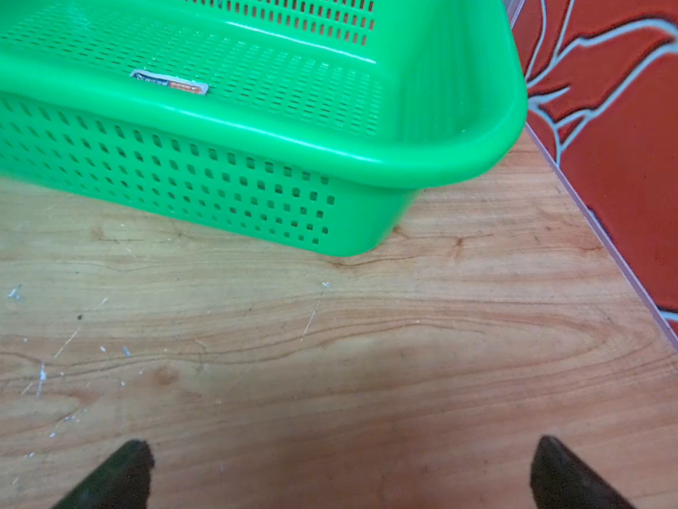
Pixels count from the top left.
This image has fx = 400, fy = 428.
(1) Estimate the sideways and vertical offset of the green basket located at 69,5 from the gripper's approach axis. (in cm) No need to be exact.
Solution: left by 23 cm and up by 10 cm
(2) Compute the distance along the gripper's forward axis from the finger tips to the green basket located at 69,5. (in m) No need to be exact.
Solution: 0.31 m
